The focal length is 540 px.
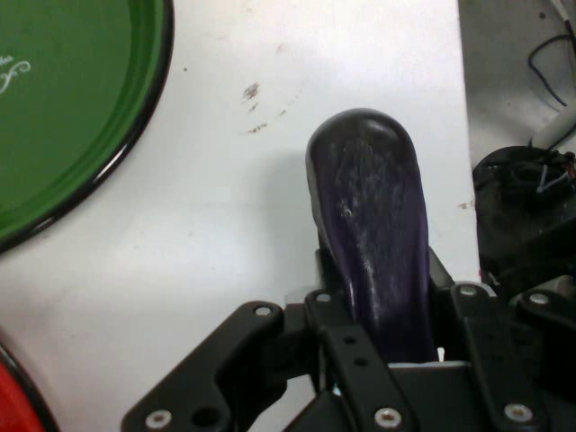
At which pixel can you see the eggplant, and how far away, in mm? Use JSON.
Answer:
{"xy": [374, 233], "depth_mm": 169}

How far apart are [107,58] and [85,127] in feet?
0.12

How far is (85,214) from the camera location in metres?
0.24

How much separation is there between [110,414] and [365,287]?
122 millimetres

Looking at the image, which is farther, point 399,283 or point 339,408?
point 399,283

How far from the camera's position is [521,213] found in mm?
693

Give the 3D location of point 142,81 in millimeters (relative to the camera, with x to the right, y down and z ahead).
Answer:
(-62, -57, 233)

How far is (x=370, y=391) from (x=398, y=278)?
0.220 ft

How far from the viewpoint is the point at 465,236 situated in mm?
246

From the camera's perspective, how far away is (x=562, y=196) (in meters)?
0.66

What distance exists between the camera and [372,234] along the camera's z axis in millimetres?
169

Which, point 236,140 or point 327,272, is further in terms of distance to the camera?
point 236,140

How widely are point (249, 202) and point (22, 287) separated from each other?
0.10 m

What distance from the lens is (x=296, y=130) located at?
0.850 ft

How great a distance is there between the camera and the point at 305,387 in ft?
0.73

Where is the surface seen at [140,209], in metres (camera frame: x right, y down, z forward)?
(-0.066, -0.003, 0.244)

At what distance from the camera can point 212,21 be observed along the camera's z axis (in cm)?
27.5

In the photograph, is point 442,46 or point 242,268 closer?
point 242,268
